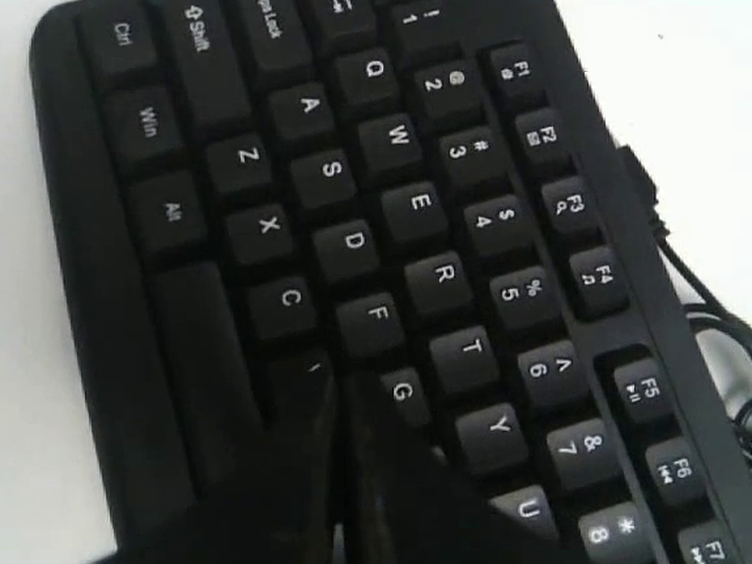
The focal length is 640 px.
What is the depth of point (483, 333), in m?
0.15
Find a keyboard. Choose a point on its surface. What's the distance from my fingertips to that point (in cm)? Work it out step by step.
Where the fingertips would meet: pixel (340, 453), depth ≈ 12.0 cm
Keyboard: pixel (343, 177), depth ≈ 16.0 cm
Forward = object depth - fingertip depth = 16.0 - 12.0 = 4.0 cm
Right of the fingertips ≈ 0.1 cm
Down from the fingertips ≈ -5.7 cm
Total distance = √(forward² + right² + down²) = √(4.0² + 0.1² + (-5.7)²) = 7.0 cm
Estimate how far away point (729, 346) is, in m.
0.18
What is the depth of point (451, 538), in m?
0.06
